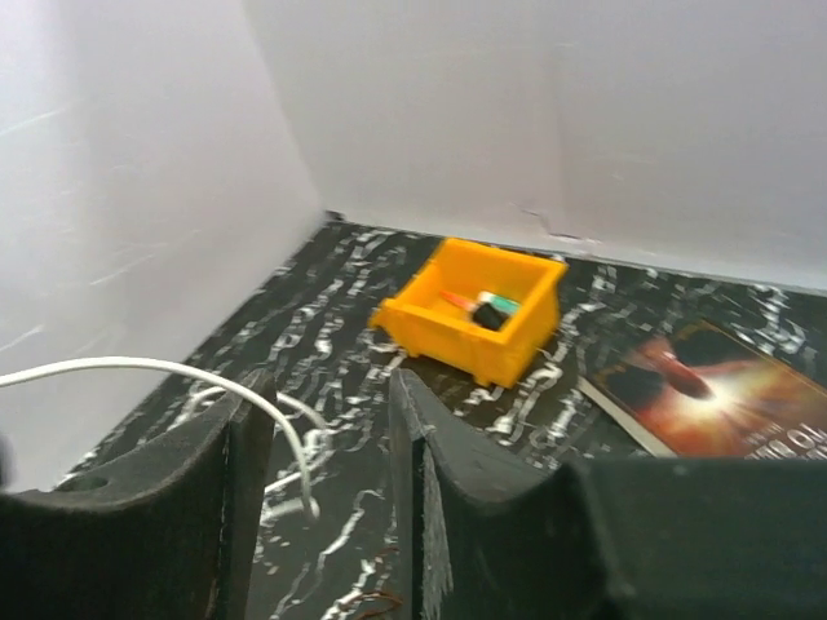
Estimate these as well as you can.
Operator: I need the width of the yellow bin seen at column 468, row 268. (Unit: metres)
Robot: 0.170 m
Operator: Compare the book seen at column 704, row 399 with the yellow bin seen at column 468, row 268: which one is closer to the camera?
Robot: The book
